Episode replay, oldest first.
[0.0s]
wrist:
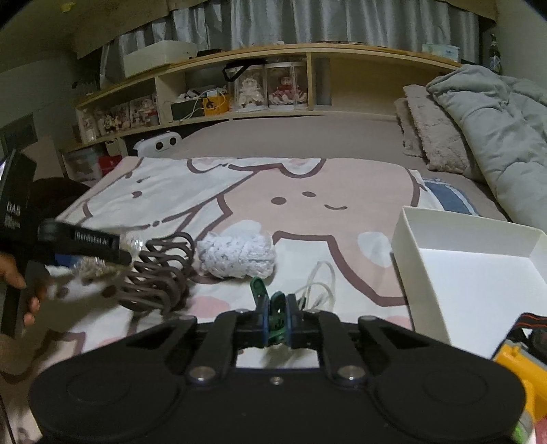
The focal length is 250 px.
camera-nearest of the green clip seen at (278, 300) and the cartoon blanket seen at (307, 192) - The green clip
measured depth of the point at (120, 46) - 101.6 centimeters
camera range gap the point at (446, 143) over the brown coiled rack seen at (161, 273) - 30.2 centimeters
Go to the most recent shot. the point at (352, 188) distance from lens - 40.1 centimeters
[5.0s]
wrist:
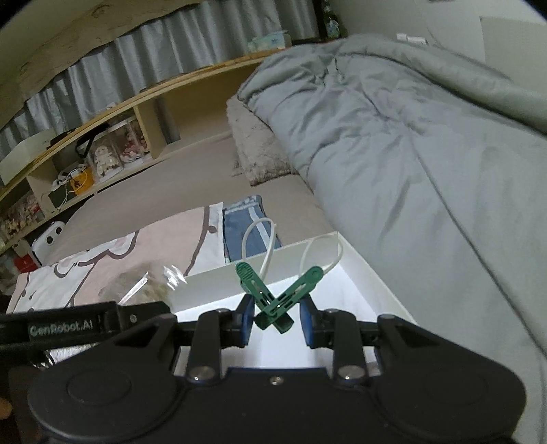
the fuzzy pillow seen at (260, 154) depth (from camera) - 61.1 centimeters
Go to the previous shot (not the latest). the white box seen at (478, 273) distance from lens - 22.9 centimeters
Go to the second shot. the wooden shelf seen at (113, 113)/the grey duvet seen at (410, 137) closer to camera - The grey duvet
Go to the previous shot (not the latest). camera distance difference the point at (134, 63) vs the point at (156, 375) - 76.1 centimeters
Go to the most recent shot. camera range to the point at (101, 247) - 49.4 centimeters
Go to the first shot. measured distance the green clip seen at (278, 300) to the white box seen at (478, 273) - 25.4 centimeters
